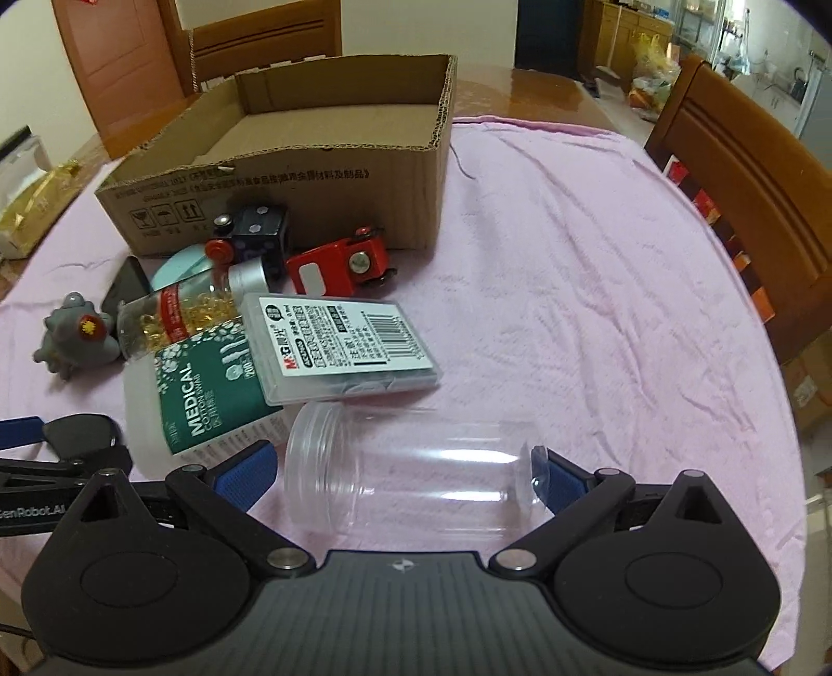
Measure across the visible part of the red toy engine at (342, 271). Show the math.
Actual size ≈ 2.9 cm
Edge pixels: (330, 243), (352, 295)
Size in the image = √((352 - 330)² + (295 - 243)²) = 56 px
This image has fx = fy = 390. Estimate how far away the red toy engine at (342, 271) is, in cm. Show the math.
Depth = focal length × actual size / size in the image = 390 × 2.9 / 56 = 20.2 cm
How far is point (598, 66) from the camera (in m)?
2.374
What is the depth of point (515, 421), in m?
0.181
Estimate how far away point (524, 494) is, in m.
0.158
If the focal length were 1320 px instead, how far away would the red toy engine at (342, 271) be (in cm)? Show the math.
Depth = focal length × actual size / size in the image = 1320 × 2.9 / 56 = 68.4 cm
